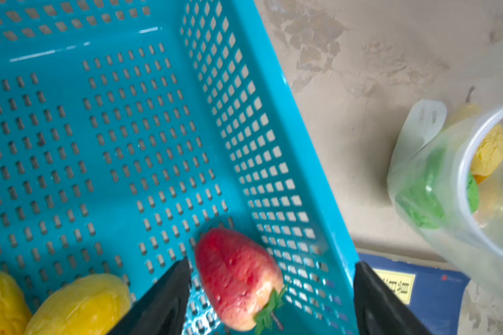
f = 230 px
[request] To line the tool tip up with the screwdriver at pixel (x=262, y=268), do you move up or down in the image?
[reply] not in frame
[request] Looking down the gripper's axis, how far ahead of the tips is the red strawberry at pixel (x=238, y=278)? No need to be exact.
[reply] roughly 2 in
